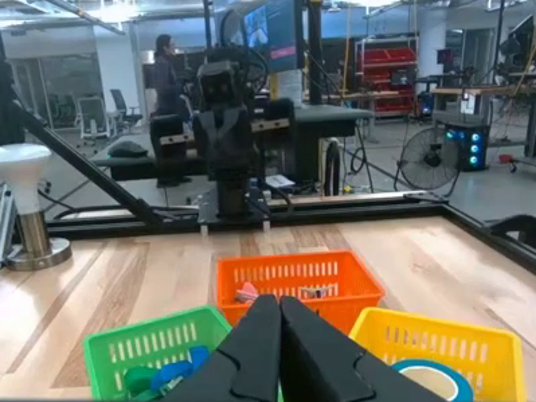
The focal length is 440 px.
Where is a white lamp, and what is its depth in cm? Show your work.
Pixel: (14, 162)
Edges: (14, 144), (39, 268)
Apparent span = √((39 - 14)² + (268 - 144)²) = 126 px
Real span ≈ 18.2 cm
Distance = focal length × real span / apparent span = 440 × 18.2 / 126 = 63.6 cm
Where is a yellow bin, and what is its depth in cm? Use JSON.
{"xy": [402, 336], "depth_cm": 35.4}
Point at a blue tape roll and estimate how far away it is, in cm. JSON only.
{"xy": [458, 390], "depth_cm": 30.8}
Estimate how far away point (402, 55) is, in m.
4.005
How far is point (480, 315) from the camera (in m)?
0.450
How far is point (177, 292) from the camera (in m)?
0.546
